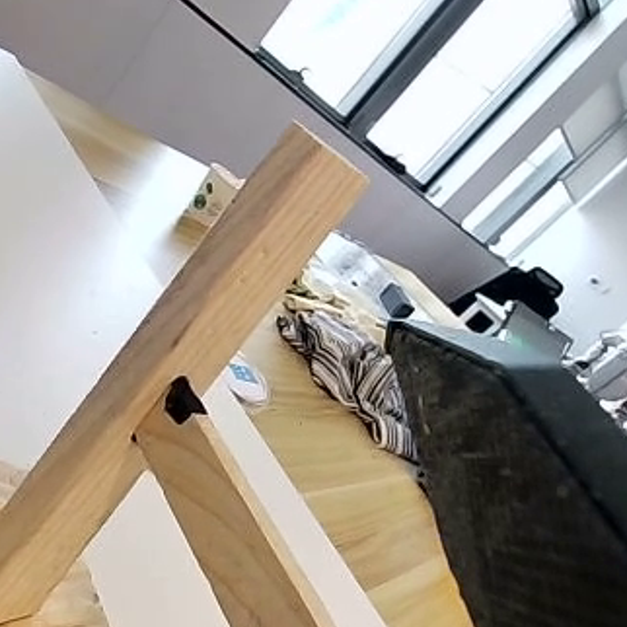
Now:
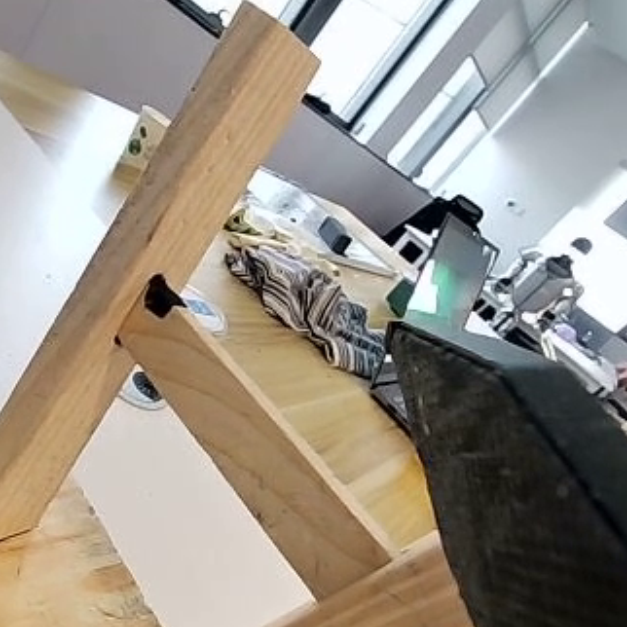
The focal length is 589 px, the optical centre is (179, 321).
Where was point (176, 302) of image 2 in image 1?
[195, 409]
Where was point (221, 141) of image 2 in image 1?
[256, 255]
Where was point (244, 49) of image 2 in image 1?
[286, 170]
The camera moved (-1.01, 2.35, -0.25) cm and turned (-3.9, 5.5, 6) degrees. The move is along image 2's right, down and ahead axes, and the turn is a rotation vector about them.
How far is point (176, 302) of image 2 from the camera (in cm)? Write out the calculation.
Same point in image 1: (195, 409)
Lens distortion: small
Corrected for the turn = (195, 409) rotated by (3.9, -5.5, -6) degrees = (146, 369)
Disparity in y = 369 - 302 = 67 px
Pixels from centre = 369 - 321 = 48 px
Depth = (focal length * move down - pixels from centre * move ahead) / disparity = (589 * 2.35 - 48 * (-0.25)) / 67 = (1384.15 - (-12)) / 67 = 1396.15 / 67 = 20.8 cm
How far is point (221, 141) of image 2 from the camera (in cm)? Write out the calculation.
Same point in image 1: (256, 255)
Lens distortion: small
Corrected for the turn = (256, 255) rotated by (3.9, -5.5, -6) degrees = (190, 210)
Disparity in y = 210 - 141 = 69 px
Pixels from centre = 210 - 321 = -111 px
Depth = (focal length * move down - pixels from centre * move ahead) / disparity = (589 * 2.35 - (-111) * (-0.25)) / 69 = (1384.15 - 27.75) / 69 = 1356.4 / 69 = 19.7 cm
